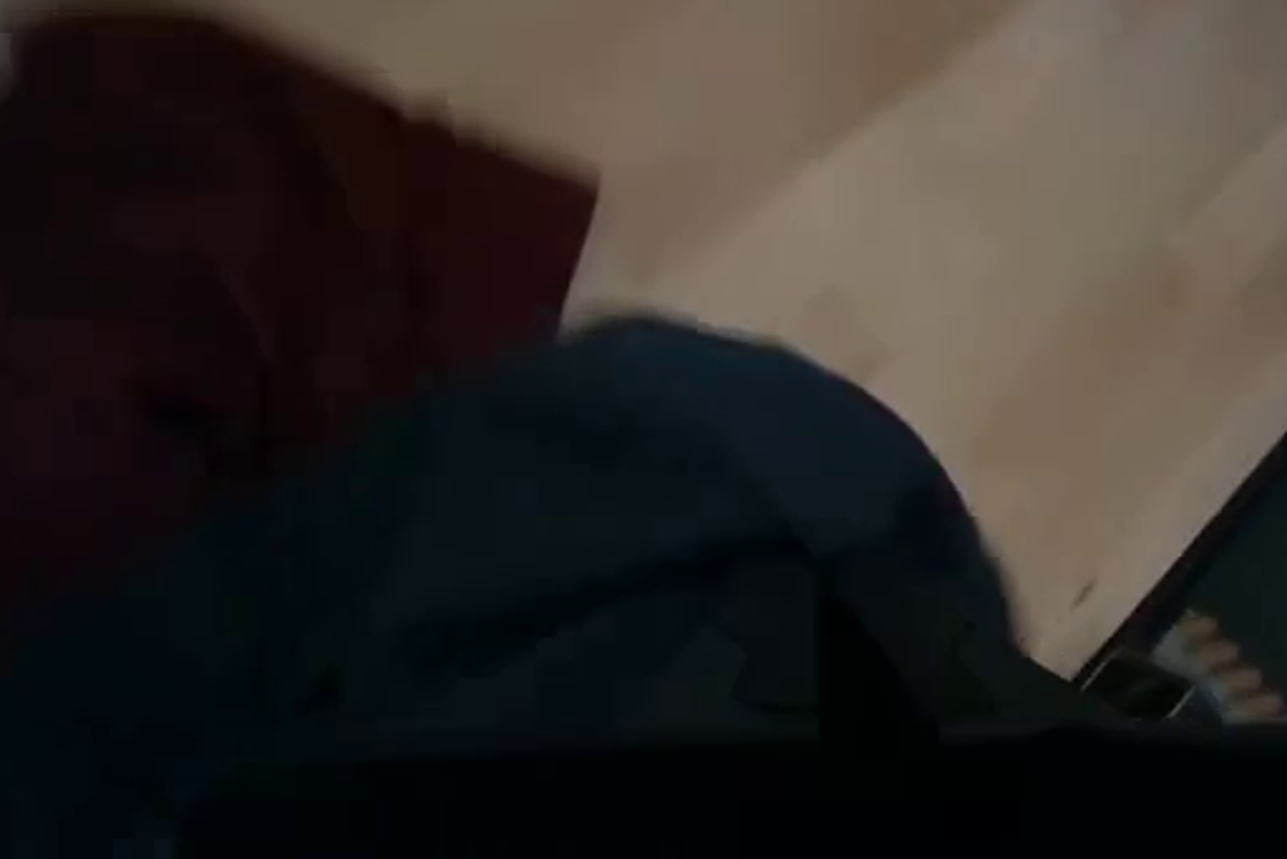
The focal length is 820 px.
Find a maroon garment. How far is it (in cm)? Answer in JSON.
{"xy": [238, 245], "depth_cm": 24.4}
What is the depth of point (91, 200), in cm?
23.2
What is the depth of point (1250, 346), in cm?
41.5
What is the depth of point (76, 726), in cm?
23.6
